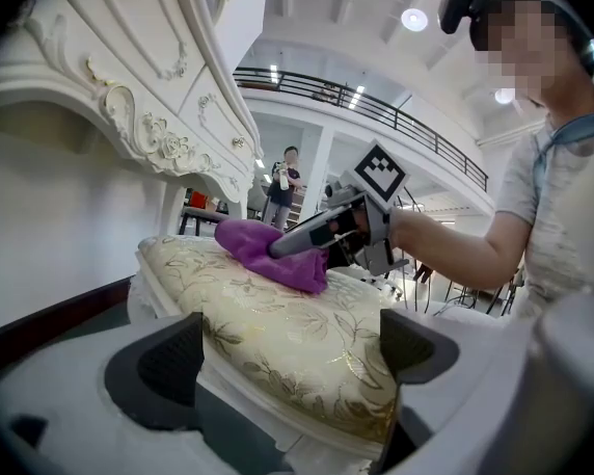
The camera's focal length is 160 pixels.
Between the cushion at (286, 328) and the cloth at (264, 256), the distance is 0.105 m.
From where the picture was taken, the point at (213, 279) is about 0.123 m away.
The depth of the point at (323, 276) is 0.176 m.
